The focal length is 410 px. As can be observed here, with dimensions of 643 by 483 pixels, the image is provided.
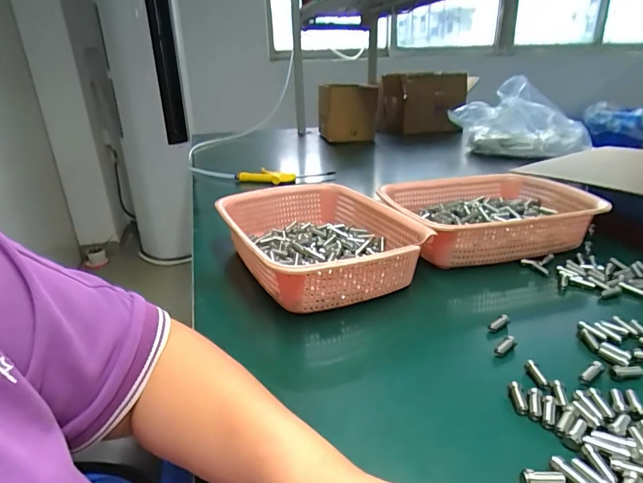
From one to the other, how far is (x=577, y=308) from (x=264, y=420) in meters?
0.419

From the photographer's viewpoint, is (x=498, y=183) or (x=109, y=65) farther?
(x=109, y=65)

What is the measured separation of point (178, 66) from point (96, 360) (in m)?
2.164

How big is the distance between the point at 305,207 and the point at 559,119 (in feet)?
2.854

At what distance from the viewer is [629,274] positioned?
523mm

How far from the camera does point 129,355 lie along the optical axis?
273 mm

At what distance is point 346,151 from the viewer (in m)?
1.459

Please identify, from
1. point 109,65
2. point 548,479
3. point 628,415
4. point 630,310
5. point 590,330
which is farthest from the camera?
point 109,65

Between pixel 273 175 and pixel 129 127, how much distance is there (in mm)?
1576

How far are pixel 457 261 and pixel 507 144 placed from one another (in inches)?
31.04

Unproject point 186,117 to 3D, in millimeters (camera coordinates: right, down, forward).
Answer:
(-716, -657, 2204)

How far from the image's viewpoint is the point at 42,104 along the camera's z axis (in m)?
2.155

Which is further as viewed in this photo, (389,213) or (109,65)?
(109,65)

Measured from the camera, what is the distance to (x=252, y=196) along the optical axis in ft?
2.158

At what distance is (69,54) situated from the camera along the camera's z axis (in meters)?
2.117

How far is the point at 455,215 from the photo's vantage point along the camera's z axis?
0.624 meters

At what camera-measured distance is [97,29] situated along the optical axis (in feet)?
6.871

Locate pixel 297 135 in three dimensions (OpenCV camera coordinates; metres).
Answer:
(-0.103, -0.451, 1.762)

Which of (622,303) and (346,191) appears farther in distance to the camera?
(346,191)

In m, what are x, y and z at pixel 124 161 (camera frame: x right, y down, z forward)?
(-1.174, -0.476, 2.465)

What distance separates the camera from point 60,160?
7.484 feet

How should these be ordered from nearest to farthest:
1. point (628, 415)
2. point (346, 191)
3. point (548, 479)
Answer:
point (548, 479), point (628, 415), point (346, 191)

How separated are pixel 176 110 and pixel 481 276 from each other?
2.033 metres
